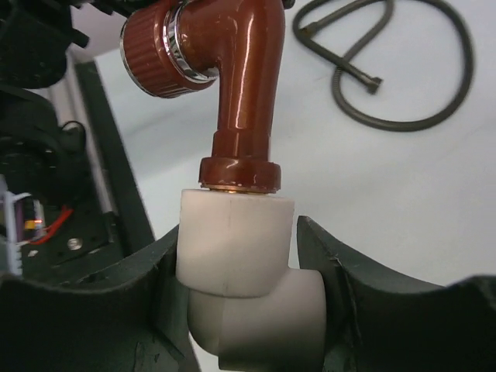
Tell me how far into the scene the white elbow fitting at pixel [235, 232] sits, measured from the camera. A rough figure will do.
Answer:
around 9 cm
